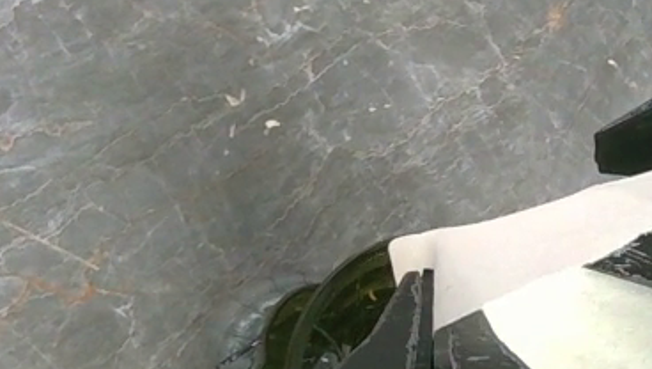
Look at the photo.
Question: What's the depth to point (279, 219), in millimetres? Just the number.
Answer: 442

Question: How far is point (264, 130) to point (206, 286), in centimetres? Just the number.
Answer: 9.4

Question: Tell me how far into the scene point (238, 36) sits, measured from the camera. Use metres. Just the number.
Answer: 0.457

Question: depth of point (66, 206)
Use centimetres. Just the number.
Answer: 40.8

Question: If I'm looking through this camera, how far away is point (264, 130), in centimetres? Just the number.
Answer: 45.0

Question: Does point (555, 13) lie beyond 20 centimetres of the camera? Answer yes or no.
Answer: Yes

